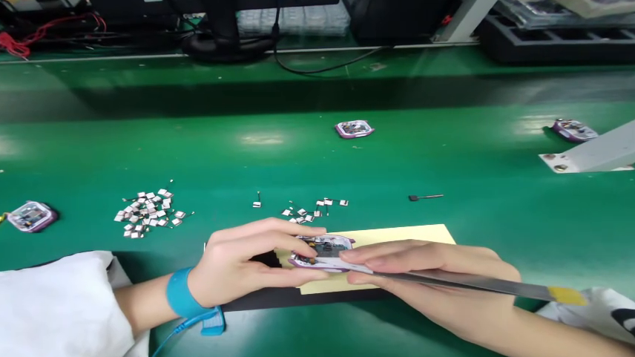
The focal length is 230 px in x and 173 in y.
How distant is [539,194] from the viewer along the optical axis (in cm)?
34.4

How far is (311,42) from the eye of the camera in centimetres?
58.1

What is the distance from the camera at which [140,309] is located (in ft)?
0.446

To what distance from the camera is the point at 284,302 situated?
192 mm

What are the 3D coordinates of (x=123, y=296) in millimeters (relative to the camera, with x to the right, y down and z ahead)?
(-151, 121, 142)

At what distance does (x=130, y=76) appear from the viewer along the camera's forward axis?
54.7cm

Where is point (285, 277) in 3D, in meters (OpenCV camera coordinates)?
(-0.023, 0.092, 0.152)

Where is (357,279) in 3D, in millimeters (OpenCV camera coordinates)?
(25, 86, 147)

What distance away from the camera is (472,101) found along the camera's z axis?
84.1 cm

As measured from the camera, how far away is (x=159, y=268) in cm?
19.5

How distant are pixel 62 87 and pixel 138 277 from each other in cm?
72.3

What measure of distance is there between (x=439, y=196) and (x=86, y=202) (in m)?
0.432

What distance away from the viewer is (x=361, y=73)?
497 mm

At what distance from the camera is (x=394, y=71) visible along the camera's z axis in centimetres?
53.5
